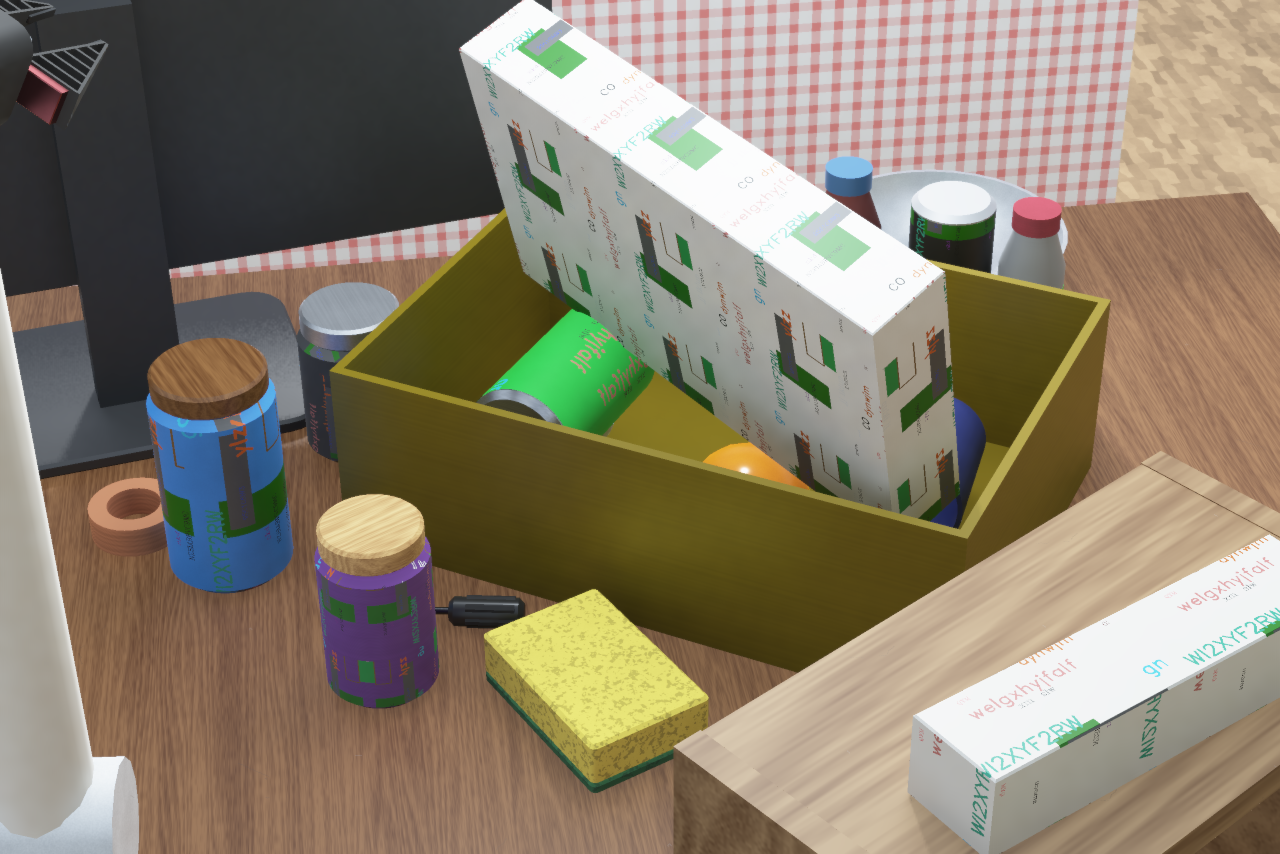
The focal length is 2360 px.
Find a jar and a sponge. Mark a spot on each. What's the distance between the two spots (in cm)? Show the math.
Jar: at (219, 465), depth ~ 130.6 cm
Sponge: at (594, 689), depth ~ 123.8 cm
Offset in the image plane ~ 23.9 cm
Depth offset = 130.6 - 123.8 = 6.8 cm
Straight-line distance = sqrt(offset in the image plane**2 + depth offset**2) = sqrt(23.9**2 + 6.8**2) = 24.8 cm
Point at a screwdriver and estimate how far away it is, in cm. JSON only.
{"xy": [483, 610], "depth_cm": 132.2}
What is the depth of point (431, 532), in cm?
136.8
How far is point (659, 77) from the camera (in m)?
1.962
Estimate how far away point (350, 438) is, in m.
1.357
